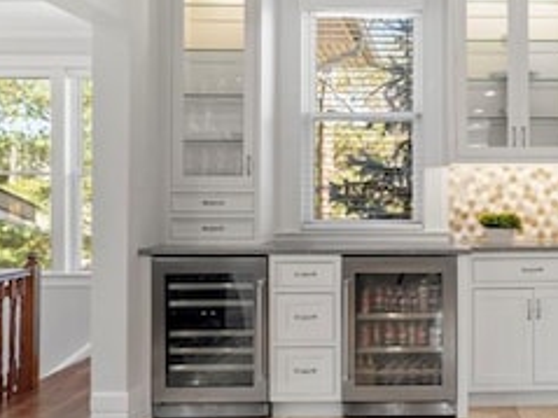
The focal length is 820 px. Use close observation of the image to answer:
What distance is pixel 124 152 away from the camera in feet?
15.2

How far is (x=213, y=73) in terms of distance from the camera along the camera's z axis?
16.6 ft

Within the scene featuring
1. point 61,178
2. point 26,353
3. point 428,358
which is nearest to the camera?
point 428,358

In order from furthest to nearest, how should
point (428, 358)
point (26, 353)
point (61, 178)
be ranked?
1. point (61, 178)
2. point (26, 353)
3. point (428, 358)

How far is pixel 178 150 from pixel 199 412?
1513 millimetres

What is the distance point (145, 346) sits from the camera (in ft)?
15.9

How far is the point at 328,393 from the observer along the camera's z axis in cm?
469

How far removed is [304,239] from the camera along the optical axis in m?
5.30

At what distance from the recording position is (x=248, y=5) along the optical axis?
496 centimetres

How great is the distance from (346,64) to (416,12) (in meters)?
0.56

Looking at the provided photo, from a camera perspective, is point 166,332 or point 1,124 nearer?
point 166,332

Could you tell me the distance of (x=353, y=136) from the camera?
532 cm

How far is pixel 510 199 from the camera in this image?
512 centimetres

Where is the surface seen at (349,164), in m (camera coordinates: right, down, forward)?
(0.46, -0.29, 5.33)

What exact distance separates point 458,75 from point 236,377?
2.19 m

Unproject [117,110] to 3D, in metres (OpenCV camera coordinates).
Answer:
(-0.82, -0.52, 4.65)

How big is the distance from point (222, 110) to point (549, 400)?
2.59 meters

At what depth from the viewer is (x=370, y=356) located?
4.69 metres

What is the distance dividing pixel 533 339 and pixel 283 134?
2031 mm

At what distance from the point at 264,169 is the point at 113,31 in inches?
44.0

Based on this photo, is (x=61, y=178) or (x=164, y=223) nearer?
(x=164, y=223)

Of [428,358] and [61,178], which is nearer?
[428,358]

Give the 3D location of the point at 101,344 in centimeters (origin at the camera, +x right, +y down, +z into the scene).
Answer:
(-92, 73, 472)
